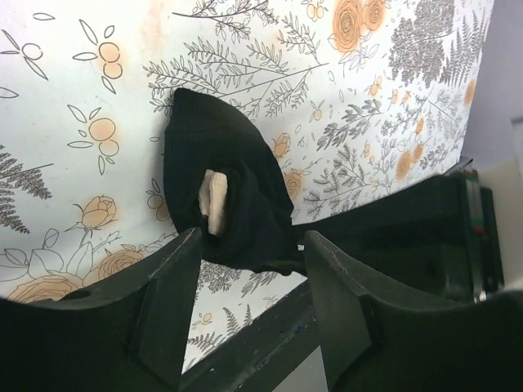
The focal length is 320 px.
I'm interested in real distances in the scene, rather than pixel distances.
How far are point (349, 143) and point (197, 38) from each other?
0.616ft

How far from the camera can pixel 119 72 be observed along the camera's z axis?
0.514 feet

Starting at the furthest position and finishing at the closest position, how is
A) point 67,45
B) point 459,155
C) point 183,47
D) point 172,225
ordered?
point 459,155 > point 172,225 > point 183,47 > point 67,45

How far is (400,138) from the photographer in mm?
388

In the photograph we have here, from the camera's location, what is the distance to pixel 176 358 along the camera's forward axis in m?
0.108

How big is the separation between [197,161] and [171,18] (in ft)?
0.247

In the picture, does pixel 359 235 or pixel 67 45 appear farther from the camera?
pixel 359 235

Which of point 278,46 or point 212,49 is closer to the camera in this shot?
point 212,49

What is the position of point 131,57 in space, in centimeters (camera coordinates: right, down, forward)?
(-6.1, -7.1, 15.9)

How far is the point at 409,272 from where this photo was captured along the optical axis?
15.3 cm

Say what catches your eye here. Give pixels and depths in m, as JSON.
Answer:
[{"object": "underwear", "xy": [229, 197], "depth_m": 0.180}]

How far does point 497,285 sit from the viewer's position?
0.141 meters

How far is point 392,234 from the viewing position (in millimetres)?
171

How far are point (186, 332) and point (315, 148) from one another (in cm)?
19.9

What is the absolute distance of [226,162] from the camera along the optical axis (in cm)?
19.0

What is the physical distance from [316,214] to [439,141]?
29.2 cm

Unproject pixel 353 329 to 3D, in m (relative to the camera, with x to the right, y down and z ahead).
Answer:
(0.024, 0.032, 0.078)

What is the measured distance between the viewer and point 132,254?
19.1 cm
